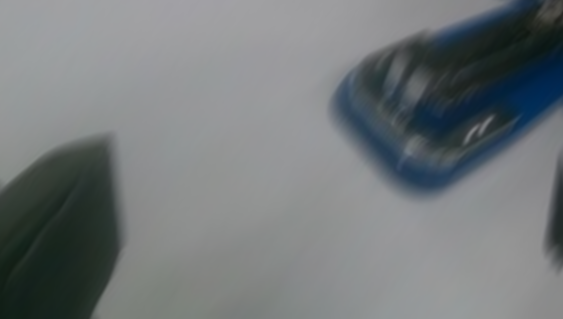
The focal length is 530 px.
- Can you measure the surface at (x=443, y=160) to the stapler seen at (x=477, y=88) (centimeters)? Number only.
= 3
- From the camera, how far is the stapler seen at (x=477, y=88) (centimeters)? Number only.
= 19
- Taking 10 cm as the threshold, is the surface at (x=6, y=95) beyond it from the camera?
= yes
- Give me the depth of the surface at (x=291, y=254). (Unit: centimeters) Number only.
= 17
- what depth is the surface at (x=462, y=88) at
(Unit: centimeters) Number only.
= 19
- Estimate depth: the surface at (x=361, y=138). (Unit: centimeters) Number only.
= 20
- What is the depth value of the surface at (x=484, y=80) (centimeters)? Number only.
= 19
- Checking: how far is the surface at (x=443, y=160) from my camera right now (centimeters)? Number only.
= 18
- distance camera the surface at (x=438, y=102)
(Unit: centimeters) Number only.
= 18
